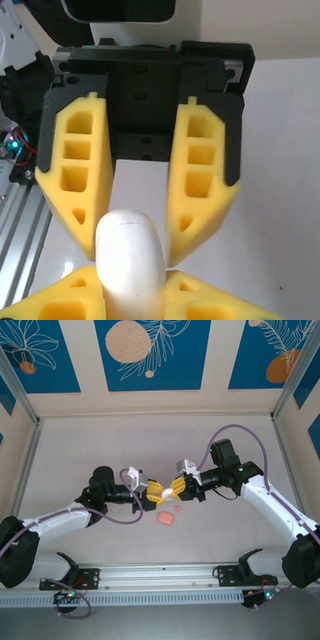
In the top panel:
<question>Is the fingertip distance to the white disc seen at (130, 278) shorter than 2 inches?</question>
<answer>Yes</answer>
